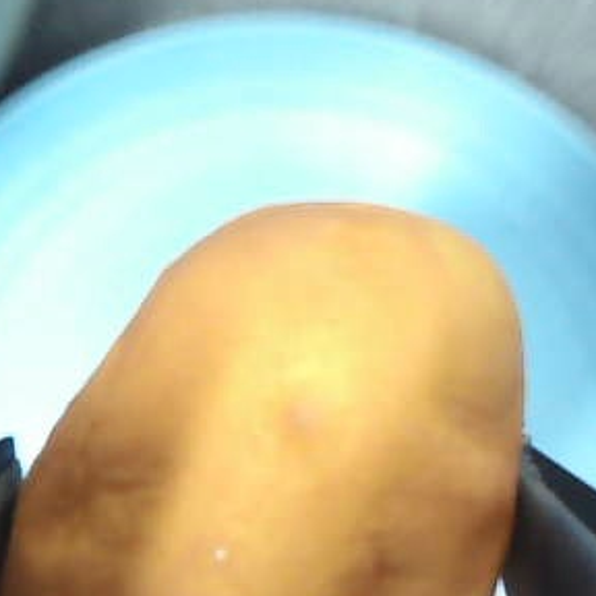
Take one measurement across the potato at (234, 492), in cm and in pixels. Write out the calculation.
Physical size ≈ 5.8 cm
Edge pixels: (21, 492), (516, 492)
Apparent size = 516 − 21 = 495 px
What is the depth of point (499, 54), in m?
0.242
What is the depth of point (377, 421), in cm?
9.5
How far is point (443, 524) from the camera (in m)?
0.098
